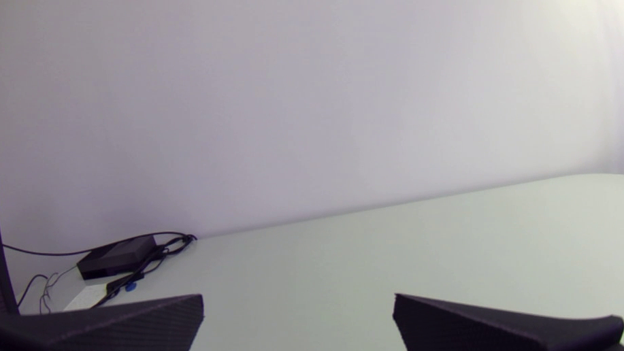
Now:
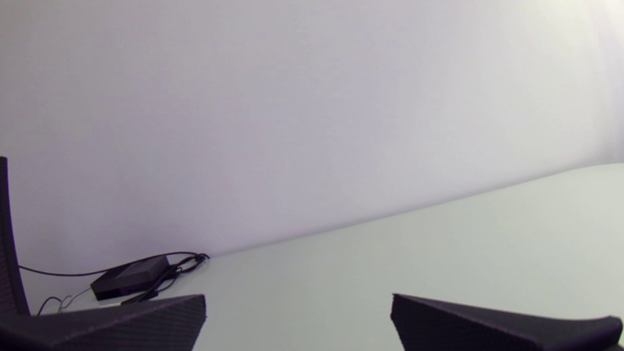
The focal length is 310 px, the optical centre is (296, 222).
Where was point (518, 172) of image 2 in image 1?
[513, 168]
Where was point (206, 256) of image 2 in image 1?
[194, 237]
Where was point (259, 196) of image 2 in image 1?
[249, 178]
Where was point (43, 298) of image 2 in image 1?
[30, 276]
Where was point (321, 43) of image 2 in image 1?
[321, 25]
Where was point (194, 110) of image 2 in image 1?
[186, 88]
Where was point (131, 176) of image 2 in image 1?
[119, 154]
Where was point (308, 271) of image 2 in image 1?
[297, 259]
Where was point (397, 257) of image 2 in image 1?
[388, 250]
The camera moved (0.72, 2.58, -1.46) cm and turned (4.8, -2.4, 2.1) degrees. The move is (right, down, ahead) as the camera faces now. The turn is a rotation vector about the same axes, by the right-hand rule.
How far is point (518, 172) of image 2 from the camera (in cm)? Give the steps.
In image 1: (513, 168)
Lens distortion: too large to triangulate
Depth ≈ 70.3 cm
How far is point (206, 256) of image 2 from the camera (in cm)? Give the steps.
In image 1: (194, 237)
Lens distortion: small
Without the rotation = (194, 237) rotated by (-4.8, 2.4, -2.1) degrees = (209, 266)
Disparity in y = 266 − 256 = 10 px
Pixels from centre = 266 − 222 = 44 px
Depth = (focal length × move down − pixels from centre × move ahead) / disparity = (310 × 2.58 − 44 × (-1.46)) / 10 = (799.8 − (-64.24)) / 10 = 864.04 / 10 = 86.4 cm
